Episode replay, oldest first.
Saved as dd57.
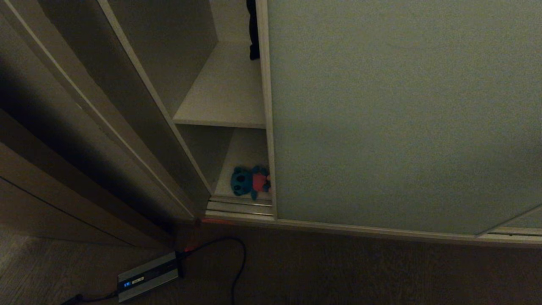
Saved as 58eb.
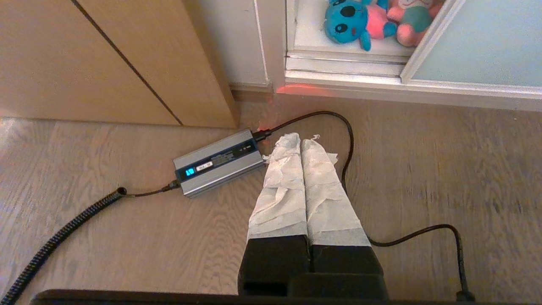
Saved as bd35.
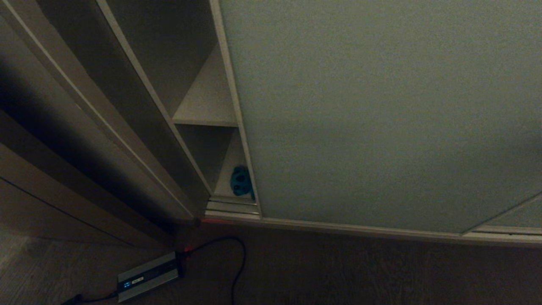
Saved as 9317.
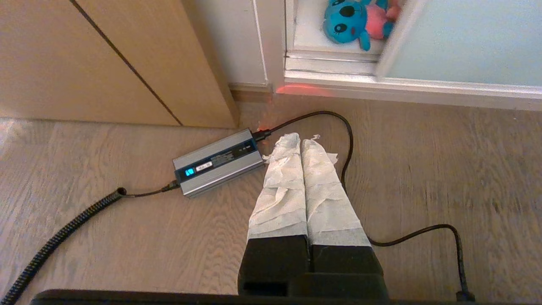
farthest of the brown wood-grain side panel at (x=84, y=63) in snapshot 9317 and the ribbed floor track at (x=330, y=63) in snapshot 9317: The ribbed floor track
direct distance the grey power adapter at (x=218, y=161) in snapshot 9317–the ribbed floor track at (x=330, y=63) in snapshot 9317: 0.415 m
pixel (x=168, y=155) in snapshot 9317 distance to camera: 0.789 m
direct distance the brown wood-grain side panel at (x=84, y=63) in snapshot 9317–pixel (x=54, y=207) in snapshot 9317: 0.463 m
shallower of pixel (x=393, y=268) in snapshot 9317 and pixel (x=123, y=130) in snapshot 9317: Pixel (x=393, y=268) in snapshot 9317
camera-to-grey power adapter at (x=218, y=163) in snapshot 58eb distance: 0.718 m
